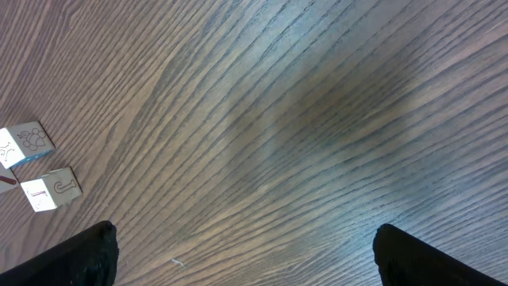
**Question:** From the fingertips, how far forward (along the gripper axis) is the lettered cube at (53, 189)?
**Answer:** 122 millimeters from the fingertips.

**Question:** Is the lettered cube at (53, 189) found on the right side of the jaws from the camera's view?
**Answer:** no

